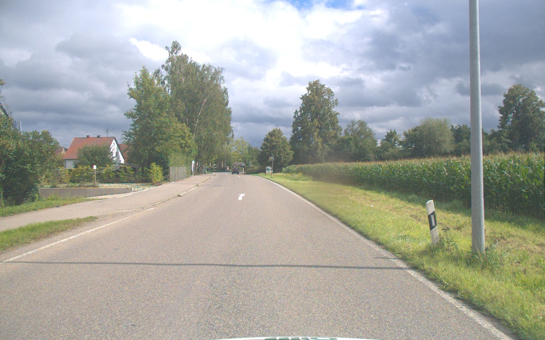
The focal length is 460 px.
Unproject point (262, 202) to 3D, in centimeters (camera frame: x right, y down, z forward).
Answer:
(-62, 151, 2063)

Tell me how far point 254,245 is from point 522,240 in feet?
19.9

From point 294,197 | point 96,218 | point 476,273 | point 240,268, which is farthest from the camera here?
point 294,197

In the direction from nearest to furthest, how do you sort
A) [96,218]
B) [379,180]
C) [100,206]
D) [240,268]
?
1. [240,268]
2. [96,218]
3. [100,206]
4. [379,180]

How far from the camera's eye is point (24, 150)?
20.5 meters

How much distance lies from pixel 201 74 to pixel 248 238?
56.7 metres

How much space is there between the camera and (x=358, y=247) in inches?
360

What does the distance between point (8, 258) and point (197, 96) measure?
6573 cm

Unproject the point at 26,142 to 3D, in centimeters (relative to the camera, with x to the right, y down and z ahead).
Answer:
(-1167, -111, 2133)

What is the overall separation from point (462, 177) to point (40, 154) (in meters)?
18.8

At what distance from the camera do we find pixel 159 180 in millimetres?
35369

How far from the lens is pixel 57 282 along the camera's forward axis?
6131mm

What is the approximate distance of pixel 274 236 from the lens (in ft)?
34.3

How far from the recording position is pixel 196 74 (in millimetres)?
70599

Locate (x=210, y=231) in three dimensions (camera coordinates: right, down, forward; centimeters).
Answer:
(-163, 150, 1121)

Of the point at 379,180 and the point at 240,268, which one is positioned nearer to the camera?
the point at 240,268

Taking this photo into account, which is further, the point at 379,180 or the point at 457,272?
the point at 379,180

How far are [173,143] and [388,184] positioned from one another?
2051 cm

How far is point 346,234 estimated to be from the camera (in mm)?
10872

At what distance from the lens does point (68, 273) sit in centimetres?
654

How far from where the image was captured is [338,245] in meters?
9.26

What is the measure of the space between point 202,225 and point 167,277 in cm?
591

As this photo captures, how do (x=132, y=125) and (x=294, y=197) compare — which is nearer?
(x=294, y=197)
